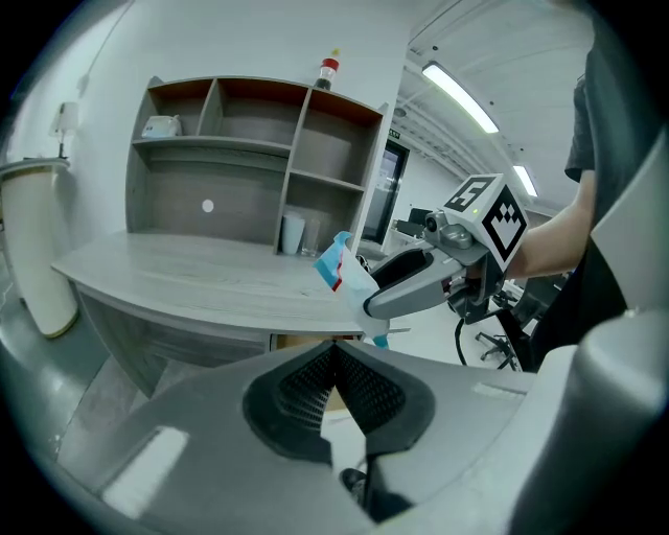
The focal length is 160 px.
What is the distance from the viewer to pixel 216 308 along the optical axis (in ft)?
0.756

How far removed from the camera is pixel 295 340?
36.1 centimetres

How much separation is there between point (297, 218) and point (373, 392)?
0.531 meters

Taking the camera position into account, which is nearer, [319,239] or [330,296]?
[330,296]

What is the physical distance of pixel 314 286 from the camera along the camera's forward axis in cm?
39.0

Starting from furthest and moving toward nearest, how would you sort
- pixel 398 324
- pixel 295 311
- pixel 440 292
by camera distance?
pixel 398 324, pixel 295 311, pixel 440 292

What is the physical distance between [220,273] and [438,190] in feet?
15.966

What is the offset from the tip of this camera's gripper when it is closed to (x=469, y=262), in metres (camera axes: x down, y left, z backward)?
(-0.055, -0.109, -0.002)

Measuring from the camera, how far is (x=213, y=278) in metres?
0.303

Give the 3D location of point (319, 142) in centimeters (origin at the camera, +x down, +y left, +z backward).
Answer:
(-46.2, 5.8, -50.6)

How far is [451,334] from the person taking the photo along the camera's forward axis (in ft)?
4.866

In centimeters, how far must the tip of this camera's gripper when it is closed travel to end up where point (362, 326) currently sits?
6.2

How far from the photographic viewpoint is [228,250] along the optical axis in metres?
0.457

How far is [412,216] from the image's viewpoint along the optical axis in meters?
3.164

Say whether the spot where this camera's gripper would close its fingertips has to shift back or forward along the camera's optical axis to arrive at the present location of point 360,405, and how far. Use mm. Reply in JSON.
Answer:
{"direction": "back", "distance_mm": 33}

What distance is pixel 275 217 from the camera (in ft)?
1.907

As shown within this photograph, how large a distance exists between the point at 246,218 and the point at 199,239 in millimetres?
195

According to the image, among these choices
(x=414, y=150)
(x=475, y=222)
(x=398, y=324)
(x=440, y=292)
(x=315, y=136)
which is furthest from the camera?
(x=414, y=150)

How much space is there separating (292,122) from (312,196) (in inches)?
11.68

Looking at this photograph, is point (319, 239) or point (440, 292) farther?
point (319, 239)

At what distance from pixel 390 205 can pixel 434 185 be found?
55.31 inches

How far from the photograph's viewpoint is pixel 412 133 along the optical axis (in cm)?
259.8

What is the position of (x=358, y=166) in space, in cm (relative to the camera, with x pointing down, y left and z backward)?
(-38.6, -9.2, -55.6)

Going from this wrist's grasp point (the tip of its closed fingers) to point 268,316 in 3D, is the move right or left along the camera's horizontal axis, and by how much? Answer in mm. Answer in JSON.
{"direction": "left", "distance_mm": 124}

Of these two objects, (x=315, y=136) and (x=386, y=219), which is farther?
(x=386, y=219)

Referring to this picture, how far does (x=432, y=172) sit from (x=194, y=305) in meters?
4.814

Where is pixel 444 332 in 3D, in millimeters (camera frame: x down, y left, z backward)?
(775, -1253, -1501)
